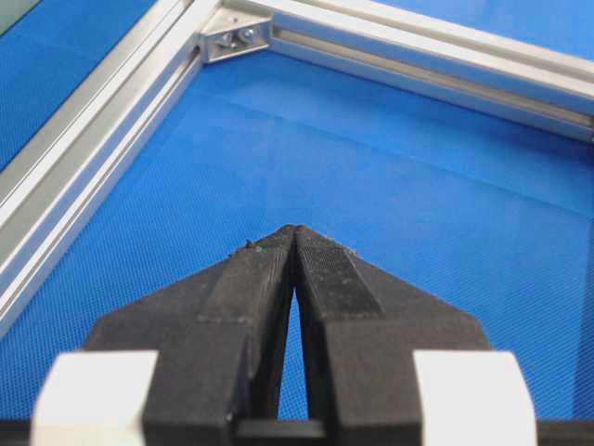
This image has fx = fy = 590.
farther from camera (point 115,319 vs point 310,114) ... point 310,114
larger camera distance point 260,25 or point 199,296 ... point 260,25
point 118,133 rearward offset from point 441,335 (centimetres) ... 20.1
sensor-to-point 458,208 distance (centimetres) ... 27.5
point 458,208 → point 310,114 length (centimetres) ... 9.1
